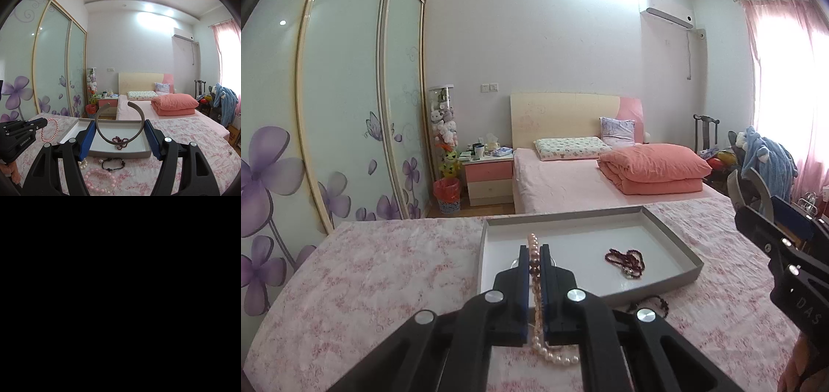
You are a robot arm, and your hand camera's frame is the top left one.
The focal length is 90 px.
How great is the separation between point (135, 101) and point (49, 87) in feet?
5.117

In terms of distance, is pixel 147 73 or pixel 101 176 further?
pixel 147 73

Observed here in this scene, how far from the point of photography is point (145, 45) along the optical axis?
2.106 m

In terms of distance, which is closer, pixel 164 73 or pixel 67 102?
pixel 67 102

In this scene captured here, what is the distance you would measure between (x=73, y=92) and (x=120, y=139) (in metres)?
1.701

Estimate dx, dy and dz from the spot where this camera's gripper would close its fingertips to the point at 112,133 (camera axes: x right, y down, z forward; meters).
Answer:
(-0.033, 0.118, 0.247)

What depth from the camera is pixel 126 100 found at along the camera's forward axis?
1890 millimetres

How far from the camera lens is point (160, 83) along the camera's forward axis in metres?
2.228

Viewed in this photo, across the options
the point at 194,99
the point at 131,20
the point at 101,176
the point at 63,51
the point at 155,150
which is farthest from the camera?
the point at 131,20

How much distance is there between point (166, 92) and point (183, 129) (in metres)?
1.931

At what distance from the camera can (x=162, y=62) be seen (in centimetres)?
219.1

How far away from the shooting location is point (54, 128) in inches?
14.80

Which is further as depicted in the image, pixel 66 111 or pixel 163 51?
pixel 163 51

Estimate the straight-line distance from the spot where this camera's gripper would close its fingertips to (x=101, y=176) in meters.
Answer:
0.184

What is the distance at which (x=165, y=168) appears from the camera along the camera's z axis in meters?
0.043

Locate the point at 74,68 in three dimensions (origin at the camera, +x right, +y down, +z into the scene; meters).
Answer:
(-0.965, -0.610, 1.725)

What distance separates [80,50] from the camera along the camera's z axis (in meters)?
1.899

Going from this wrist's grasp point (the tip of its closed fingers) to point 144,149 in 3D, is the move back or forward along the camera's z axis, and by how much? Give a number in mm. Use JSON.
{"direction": "forward", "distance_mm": 147}

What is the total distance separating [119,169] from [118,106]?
1.411 meters

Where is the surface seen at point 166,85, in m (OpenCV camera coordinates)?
(1.176, -0.311, 2.147)

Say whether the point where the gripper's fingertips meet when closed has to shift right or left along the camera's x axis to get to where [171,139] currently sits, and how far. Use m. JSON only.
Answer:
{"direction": "right", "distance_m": 0.046}

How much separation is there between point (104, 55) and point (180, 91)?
240.3 cm

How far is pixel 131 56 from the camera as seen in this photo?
2187 millimetres

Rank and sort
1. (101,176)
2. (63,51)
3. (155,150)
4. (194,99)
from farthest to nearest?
(63,51), (194,99), (101,176), (155,150)

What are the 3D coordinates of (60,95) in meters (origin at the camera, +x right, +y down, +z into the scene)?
(-0.994, -0.036, 1.323)

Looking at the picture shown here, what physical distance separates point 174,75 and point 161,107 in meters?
1.654

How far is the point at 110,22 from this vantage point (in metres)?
1.961
